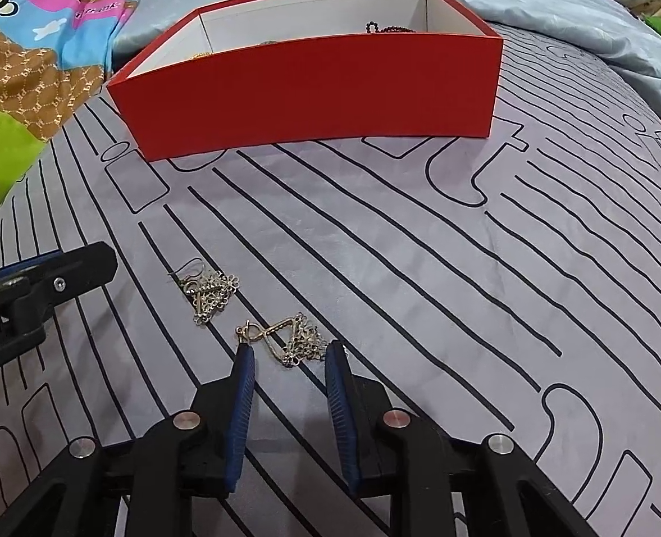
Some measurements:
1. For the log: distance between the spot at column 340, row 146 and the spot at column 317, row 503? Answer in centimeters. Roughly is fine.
18 centimeters
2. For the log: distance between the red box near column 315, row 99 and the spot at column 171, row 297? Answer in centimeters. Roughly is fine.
13 centimeters
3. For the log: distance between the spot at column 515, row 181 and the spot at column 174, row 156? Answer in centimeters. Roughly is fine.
21 centimeters
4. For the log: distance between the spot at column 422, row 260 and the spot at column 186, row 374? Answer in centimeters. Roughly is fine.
11 centimeters
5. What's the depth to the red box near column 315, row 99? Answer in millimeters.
175 millimeters
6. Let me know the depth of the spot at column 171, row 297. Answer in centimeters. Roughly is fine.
15 centimeters
